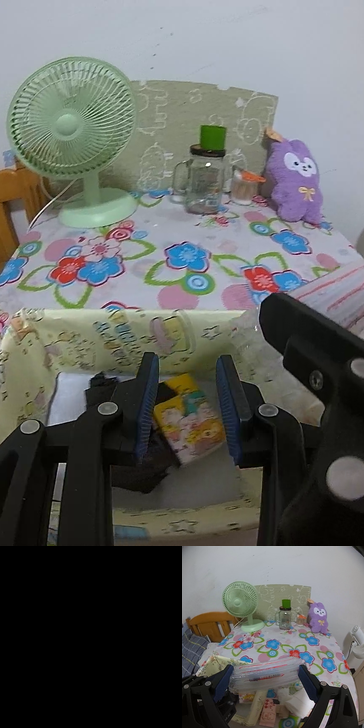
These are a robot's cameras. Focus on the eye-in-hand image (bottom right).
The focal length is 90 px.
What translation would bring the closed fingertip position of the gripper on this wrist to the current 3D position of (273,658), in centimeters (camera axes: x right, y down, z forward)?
(1.1, 4.7, 23.2)

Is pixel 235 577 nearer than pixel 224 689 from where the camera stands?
No

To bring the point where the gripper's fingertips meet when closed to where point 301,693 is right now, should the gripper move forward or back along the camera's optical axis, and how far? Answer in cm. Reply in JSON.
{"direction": "forward", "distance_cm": 7.2}

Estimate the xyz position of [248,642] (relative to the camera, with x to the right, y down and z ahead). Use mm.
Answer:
(-131, 30, 455)

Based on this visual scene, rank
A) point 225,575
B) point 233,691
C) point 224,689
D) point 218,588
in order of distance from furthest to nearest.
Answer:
point 218,588 → point 225,575 → point 233,691 → point 224,689

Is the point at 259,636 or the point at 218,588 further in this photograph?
the point at 218,588

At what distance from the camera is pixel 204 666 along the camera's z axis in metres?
0.19

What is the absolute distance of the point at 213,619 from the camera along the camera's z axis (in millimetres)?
710

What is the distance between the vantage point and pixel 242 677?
0.310 feet

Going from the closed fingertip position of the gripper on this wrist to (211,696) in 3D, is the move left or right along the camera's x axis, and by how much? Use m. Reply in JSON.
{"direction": "left", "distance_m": 0.042}

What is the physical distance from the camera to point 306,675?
85 millimetres

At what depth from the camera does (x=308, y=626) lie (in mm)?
596

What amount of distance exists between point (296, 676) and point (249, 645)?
364 millimetres

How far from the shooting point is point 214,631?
0.81 metres

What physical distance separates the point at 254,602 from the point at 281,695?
0.43 metres

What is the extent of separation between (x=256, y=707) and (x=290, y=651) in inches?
11.68

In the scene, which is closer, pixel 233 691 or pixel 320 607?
pixel 233 691

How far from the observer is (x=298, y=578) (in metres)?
0.48

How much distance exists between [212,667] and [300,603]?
2.105ft

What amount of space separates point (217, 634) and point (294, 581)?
91.1 cm

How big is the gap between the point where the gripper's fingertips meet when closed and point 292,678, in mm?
45

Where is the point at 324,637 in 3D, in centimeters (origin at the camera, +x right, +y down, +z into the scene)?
(33.0, -0.4, 47.8)

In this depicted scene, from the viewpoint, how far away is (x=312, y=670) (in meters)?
0.29

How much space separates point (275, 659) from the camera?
1.162ft

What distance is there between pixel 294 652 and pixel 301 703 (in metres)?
0.24

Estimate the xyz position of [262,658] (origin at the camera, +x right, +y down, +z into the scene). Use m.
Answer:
(-0.045, 0.091, 0.361)

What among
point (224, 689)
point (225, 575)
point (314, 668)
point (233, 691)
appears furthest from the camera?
point (225, 575)
